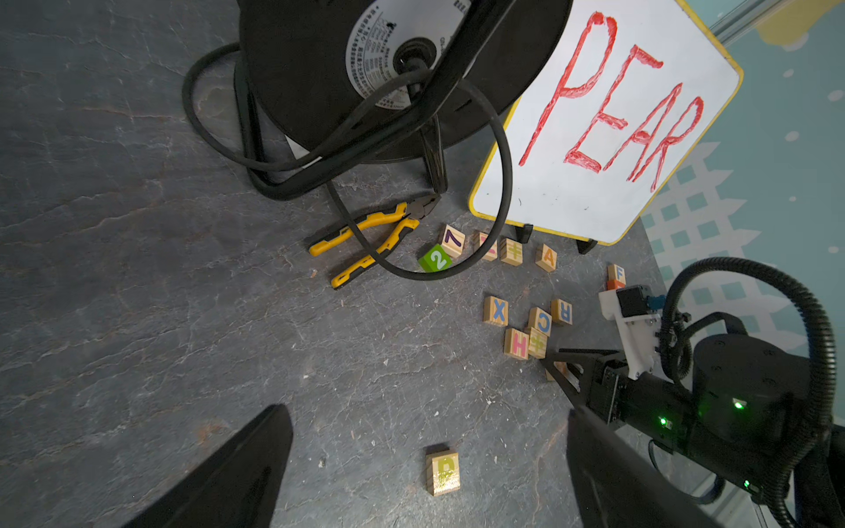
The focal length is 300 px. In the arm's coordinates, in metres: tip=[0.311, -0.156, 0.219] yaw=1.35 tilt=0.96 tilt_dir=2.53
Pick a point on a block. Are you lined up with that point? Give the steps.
Block: at (441, 463)
Where the gripper would land if lowered vertically: (316, 399)
Offset right in the picture ≈ 0.120 m
Offset up in the picture ≈ -0.055 m
Picture right, in the arm's axes = (cos(yaw), sin(yaw)) = (cos(1.35), sin(1.35)) = (0.219, 0.976)
Picture up, in the arm's axes = (-sin(yaw), cos(yaw)) = (-0.976, 0.219)
Move = offset right * picture right + offset up * picture up = 0.120 * (0.219, 0.976) + (-0.055) * (-0.976, 0.219) = (0.080, 0.105) m
Goal = tip + move = (0.311, -0.156) + (0.080, 0.105) = (0.391, -0.051) m
Length of the move = sqrt(0.080^2 + 0.105^2) = 0.132 m
Lined up (within 0.02 m)? 0.132 >= 0.02, so no
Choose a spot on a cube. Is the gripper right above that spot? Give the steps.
Cube: at (435, 261)
Where the gripper would land if lowered vertically: (316, 399)
Offset right in the picture ≈ 0.114 m
Offset up in the picture ≈ 0.138 m
Picture right, in the arm's axes = (cos(yaw), sin(yaw)) = (cos(1.35), sin(1.35)) = (0.219, 0.976)
Picture up, in the arm's axes = (-sin(yaw), cos(yaw)) = (-0.976, 0.219)
Move = offset right * picture right + offset up * picture up = 0.114 * (0.219, 0.976) + 0.138 * (-0.976, 0.219) = (-0.110, 0.141) m
Goal = tip + move = (0.311, -0.156) + (-0.110, 0.141) = (0.201, -0.015) m
Length of the move = sqrt((-0.110)^2 + 0.141^2) = 0.179 m
Lined up (within 0.02 m)? 0.179 >= 0.02, so no
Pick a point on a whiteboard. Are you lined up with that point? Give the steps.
Whiteboard: at (638, 81)
Where the gripper would land if lowered vertically: (316, 399)
Offset right in the picture ≈ 0.295 m
Offset up in the picture ≈ 0.325 m
Picture right, in the arm's axes = (cos(yaw), sin(yaw)) = (cos(1.35), sin(1.35)) = (0.219, 0.976)
Picture up, in the arm's axes = (-sin(yaw), cos(yaw)) = (-0.976, 0.219)
Move = offset right * picture right + offset up * picture up = 0.295 * (0.219, 0.976) + 0.325 * (-0.976, 0.219) = (-0.253, 0.359) m
Goal = tip + move = (0.311, -0.156) + (-0.253, 0.359) = (0.058, 0.203) m
Length of the move = sqrt((-0.253)^2 + 0.359^2) = 0.439 m
Lined up (within 0.02 m)? 0.439 >= 0.02, so no
